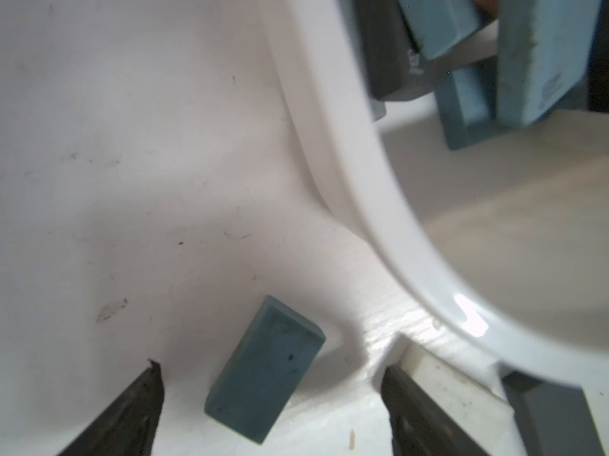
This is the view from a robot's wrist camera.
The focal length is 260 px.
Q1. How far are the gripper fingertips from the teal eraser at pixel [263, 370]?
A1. 5 millimeters away.

